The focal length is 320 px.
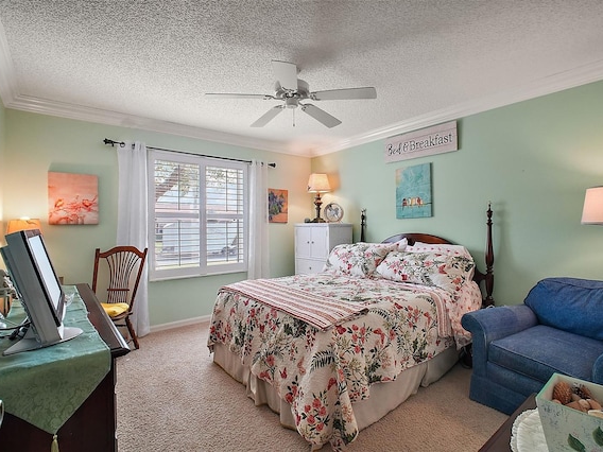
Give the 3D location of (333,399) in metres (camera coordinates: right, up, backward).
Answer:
(0.18, -0.98, -1.78)

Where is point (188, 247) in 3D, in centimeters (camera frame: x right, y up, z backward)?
(-146, -28, -415)

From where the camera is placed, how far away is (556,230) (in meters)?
2.69

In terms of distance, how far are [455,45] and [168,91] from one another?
8.11 feet

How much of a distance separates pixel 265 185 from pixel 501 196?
300 cm

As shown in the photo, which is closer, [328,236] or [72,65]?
[72,65]

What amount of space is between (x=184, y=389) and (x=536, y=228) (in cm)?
330

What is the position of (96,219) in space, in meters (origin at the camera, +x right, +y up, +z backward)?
(-2.23, 0.08, -3.50)

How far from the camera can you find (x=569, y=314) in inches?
87.8

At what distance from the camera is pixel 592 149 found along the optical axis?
2519 mm

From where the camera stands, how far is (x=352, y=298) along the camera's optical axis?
7.94 ft

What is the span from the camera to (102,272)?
3561 mm

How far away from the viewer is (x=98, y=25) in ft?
6.69

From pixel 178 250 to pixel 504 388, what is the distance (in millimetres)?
3613

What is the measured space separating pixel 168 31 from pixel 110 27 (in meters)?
0.35

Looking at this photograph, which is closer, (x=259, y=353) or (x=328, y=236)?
(x=259, y=353)

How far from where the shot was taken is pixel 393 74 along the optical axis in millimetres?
2647

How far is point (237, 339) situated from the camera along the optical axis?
100 inches

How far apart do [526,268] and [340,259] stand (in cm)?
183

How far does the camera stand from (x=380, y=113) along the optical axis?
353 cm

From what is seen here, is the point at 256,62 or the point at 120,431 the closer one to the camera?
the point at 120,431

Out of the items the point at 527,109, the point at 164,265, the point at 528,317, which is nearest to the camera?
the point at 528,317

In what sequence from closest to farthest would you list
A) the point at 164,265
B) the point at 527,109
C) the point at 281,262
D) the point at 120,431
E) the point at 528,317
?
the point at 120,431 < the point at 528,317 < the point at 527,109 < the point at 164,265 < the point at 281,262
